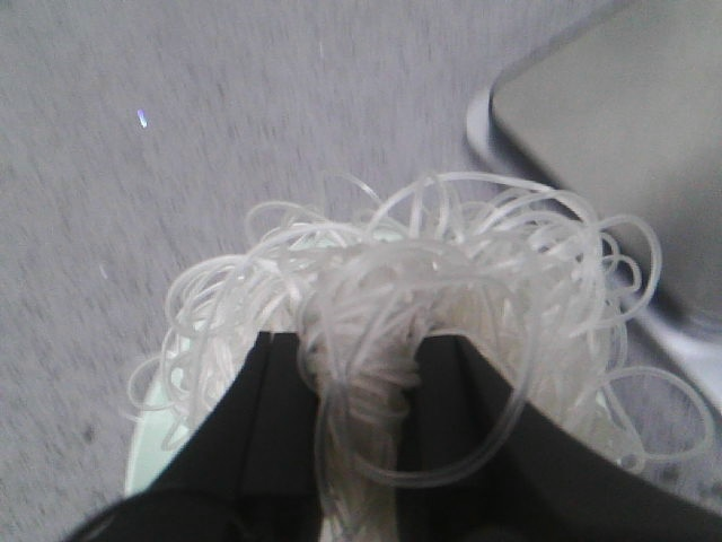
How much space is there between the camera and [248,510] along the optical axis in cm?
7.2

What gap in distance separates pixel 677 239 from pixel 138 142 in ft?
0.948

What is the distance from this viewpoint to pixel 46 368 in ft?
0.886

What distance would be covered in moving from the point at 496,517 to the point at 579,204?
16.5cm

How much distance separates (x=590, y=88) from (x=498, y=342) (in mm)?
166

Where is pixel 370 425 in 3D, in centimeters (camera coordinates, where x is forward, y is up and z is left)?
(10.0, -3.2, -0.2)

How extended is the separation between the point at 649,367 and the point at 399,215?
0.414 ft

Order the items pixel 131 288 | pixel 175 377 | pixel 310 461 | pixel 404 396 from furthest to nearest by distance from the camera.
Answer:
1. pixel 131 288
2. pixel 175 377
3. pixel 404 396
4. pixel 310 461

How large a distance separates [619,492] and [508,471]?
0.014m

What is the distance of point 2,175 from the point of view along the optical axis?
13.46 inches

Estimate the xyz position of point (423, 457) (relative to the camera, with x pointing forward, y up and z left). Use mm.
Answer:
(84, -32, -9)

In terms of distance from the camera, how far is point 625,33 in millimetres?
258

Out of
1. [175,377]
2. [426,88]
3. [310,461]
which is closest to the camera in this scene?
[310,461]

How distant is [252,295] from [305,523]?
0.089 meters

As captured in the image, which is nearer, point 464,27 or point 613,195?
point 613,195

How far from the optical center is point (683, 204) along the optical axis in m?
0.214

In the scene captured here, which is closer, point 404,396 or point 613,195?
point 404,396

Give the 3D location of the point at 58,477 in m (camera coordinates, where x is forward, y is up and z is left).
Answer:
(0.243, -0.100, 0.132)

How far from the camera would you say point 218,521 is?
0.211 feet

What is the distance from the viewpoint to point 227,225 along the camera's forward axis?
11.57 inches

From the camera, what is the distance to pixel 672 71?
0.244m

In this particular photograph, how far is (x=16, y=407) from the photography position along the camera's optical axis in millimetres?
263

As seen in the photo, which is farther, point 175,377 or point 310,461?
point 175,377
